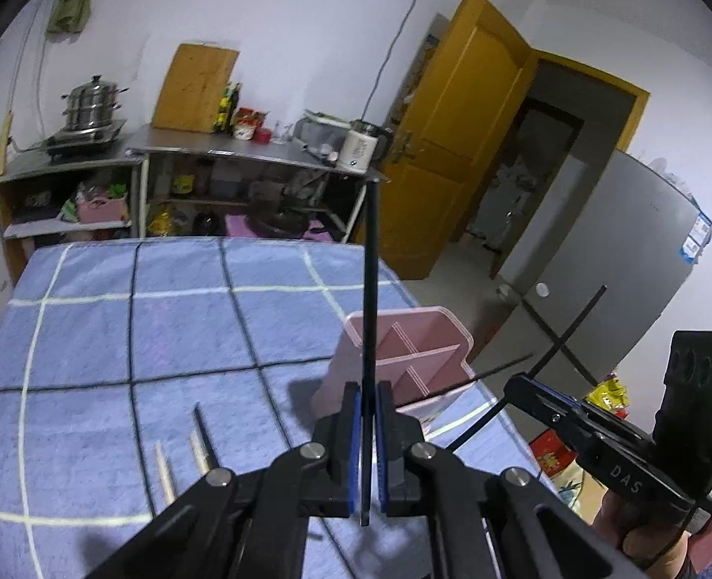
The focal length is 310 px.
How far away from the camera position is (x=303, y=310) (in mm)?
480

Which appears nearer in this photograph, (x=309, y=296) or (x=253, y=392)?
(x=253, y=392)

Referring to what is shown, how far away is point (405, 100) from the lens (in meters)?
1.377

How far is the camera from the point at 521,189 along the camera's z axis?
3529mm

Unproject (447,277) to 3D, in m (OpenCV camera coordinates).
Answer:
(0.802, -0.113, 2.602)

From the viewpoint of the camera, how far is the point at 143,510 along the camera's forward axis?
6.70 inches

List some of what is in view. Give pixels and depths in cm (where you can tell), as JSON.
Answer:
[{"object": "pink divided holder", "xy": [439, 353], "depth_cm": 32.4}, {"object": "blue checked cloth", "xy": [122, 347], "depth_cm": 29.3}, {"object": "grey fridge", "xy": [607, 248], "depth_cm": 82.3}, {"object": "yellow door", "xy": [459, 135], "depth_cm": 154.8}, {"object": "black chopstick", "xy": [370, 288]}, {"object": "steel counter", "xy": [251, 144], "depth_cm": 120.5}]

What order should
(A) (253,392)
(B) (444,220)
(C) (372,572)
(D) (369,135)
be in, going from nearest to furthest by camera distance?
(C) (372,572) → (A) (253,392) → (D) (369,135) → (B) (444,220)

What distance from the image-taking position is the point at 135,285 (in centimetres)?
37.8

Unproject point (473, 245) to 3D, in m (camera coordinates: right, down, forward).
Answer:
(1.470, -0.569, 3.628)

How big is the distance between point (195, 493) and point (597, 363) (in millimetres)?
1244

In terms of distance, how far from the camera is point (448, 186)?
1.795 m

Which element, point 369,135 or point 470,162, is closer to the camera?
point 369,135

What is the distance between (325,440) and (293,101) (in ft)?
5.509

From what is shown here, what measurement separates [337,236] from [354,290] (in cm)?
108.0

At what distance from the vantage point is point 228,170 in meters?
1.333

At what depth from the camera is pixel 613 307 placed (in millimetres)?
809

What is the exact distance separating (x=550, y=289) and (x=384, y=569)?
1143mm
